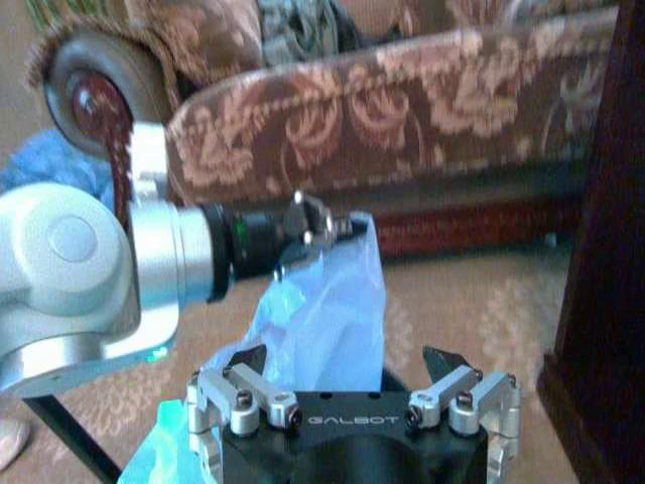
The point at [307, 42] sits 118 centimetres from the camera.
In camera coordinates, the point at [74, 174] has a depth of 131 centimetres.
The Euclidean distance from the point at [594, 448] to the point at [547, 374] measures 12 centimetres.
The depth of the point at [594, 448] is 49 centimetres.
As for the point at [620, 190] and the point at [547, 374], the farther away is the point at [547, 374].
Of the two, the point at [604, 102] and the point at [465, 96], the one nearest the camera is the point at [604, 102].
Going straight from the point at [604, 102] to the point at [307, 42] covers 94 centimetres.
